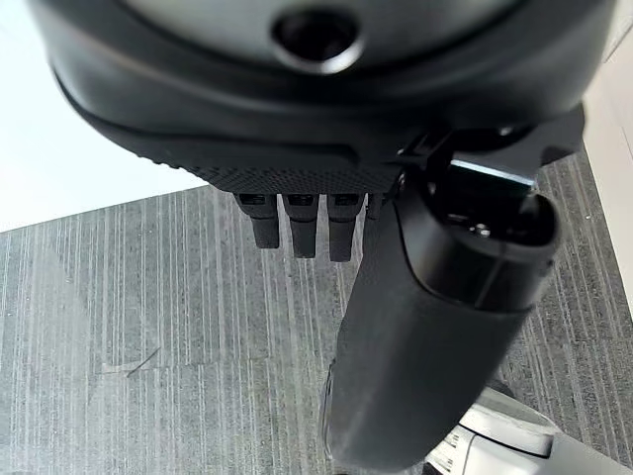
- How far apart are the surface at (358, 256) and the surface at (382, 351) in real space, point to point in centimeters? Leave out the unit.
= 48.3
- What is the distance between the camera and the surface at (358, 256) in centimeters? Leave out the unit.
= 55.4
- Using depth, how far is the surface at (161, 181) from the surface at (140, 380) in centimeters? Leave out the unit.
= 40.5
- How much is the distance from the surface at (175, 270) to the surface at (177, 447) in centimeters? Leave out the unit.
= 33.7
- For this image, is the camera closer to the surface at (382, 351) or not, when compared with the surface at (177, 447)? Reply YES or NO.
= YES
